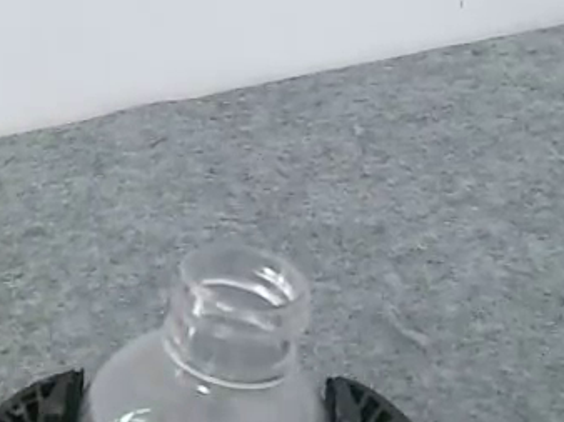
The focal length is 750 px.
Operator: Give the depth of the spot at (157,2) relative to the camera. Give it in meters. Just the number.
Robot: 0.442
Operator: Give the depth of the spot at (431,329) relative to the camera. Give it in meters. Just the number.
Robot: 0.331
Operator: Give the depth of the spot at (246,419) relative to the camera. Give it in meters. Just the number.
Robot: 0.116
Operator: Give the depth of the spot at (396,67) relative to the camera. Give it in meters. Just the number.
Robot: 0.507
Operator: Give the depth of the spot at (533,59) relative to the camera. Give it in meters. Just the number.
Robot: 0.512
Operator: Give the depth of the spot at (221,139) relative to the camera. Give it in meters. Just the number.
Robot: 0.445
